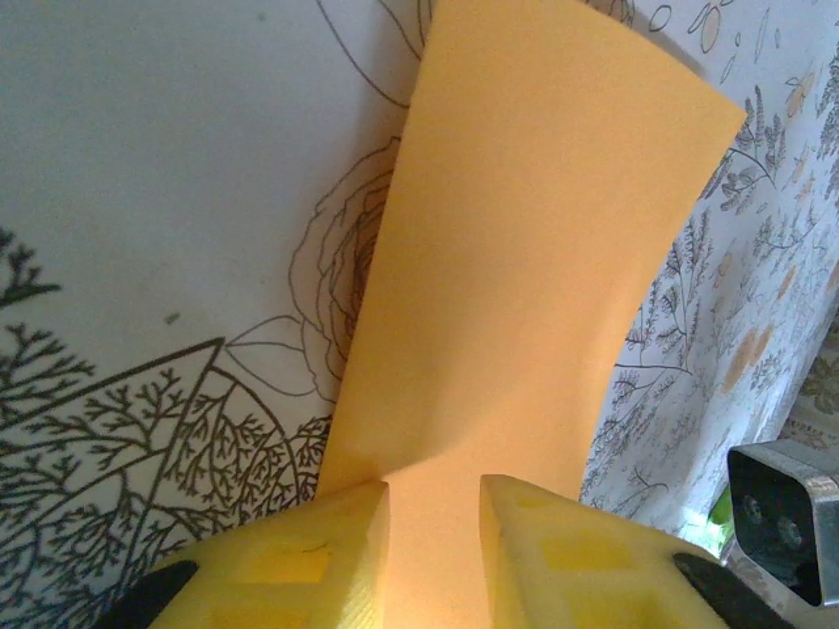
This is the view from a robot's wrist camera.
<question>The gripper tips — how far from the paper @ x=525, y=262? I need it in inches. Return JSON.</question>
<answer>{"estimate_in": 1.9}</answer>
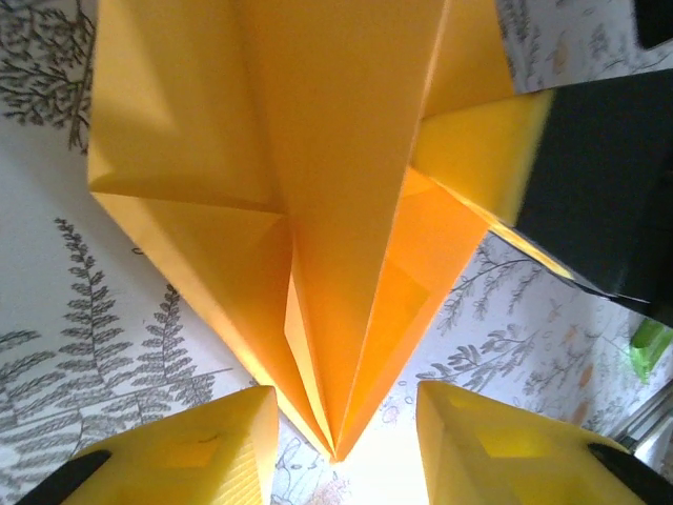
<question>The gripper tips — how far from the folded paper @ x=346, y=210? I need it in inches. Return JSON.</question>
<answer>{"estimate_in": 1.7}</answer>
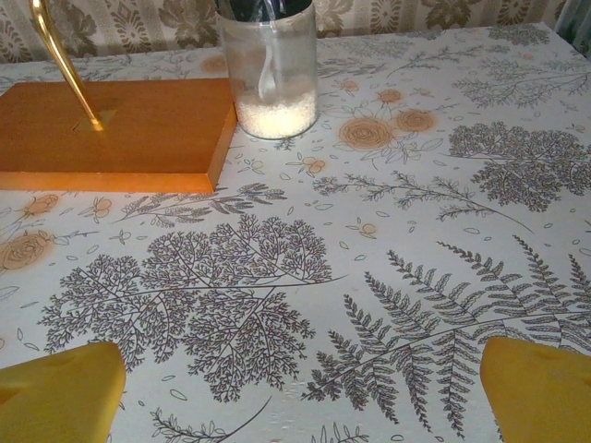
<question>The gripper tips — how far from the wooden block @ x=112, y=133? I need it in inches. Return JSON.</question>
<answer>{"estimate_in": 9.7}</answer>
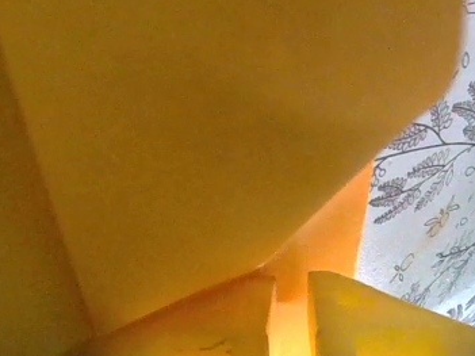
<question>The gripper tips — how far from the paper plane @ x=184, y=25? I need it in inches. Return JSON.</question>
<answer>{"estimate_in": 2.2}</answer>
